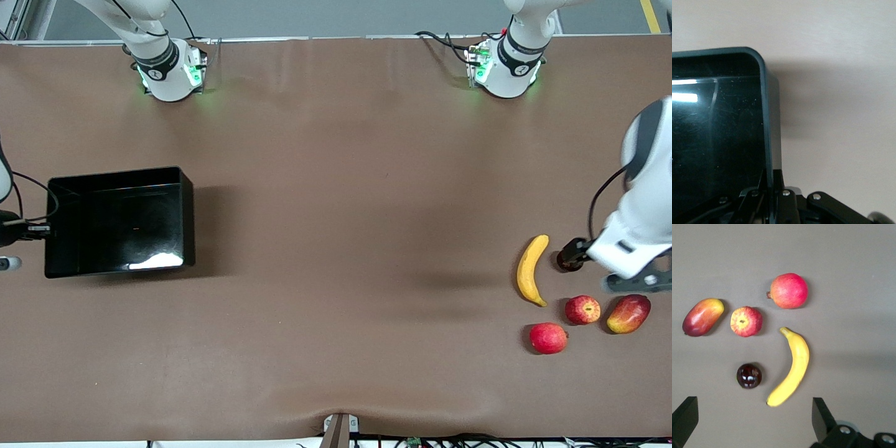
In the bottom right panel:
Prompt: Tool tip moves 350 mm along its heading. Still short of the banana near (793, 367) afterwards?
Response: No.

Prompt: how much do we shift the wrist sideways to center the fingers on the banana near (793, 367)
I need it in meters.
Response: 0.068 m to the right.

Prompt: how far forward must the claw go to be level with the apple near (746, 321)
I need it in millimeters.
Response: 252 mm.

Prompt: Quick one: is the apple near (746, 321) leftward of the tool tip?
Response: Yes.

